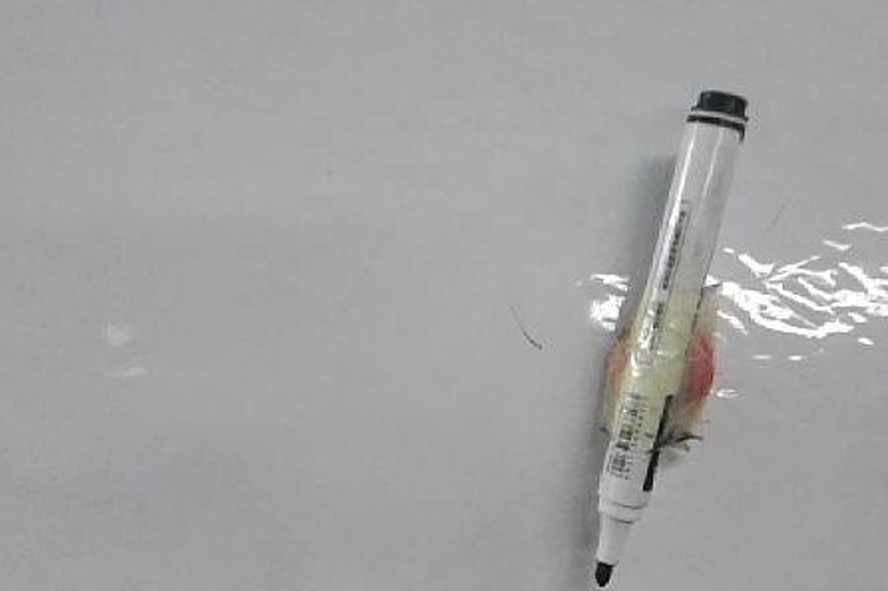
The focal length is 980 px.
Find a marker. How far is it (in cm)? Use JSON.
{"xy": [662, 331], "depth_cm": 26.0}
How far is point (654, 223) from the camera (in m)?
0.280
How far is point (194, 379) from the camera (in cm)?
28.8
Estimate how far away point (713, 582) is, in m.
0.292
